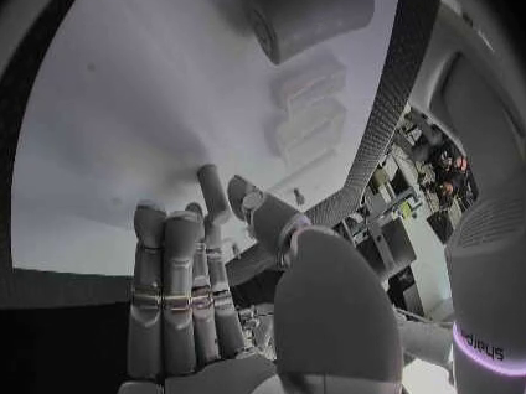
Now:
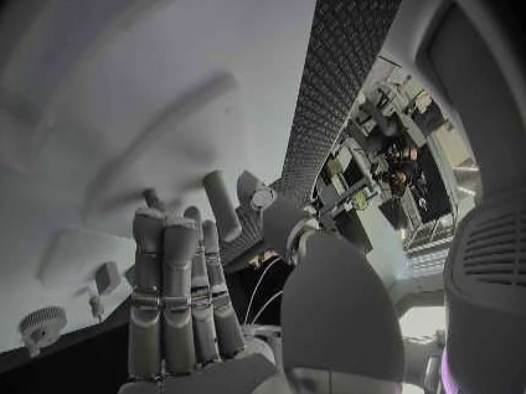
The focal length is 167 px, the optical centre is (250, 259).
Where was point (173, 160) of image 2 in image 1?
[308, 177]
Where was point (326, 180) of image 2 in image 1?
[374, 189]
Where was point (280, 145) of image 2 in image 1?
[346, 171]
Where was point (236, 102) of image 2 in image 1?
[335, 157]
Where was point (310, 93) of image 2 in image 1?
[363, 145]
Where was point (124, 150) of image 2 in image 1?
[297, 170]
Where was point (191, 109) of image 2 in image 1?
[321, 160]
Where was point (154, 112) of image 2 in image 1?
[312, 160]
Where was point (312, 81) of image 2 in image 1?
[364, 140]
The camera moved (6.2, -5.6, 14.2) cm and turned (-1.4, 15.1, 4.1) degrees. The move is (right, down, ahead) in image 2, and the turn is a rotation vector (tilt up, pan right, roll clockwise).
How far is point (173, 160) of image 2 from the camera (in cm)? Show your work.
Match in image 1: (308, 177)
Lens distortion: too large to triangulate
Depth by eye ≈ 8.7 cm
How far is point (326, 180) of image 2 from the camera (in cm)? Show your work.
Match in image 1: (374, 189)
Lens distortion: too large to triangulate
Depth by eye ≈ 131.9 cm
